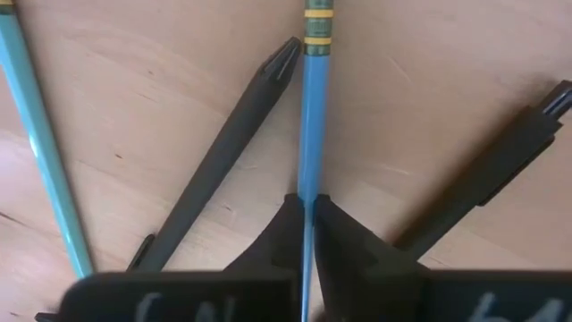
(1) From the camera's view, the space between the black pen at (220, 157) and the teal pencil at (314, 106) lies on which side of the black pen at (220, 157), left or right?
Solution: right
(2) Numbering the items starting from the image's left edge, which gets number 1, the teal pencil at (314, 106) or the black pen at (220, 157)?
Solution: the black pen
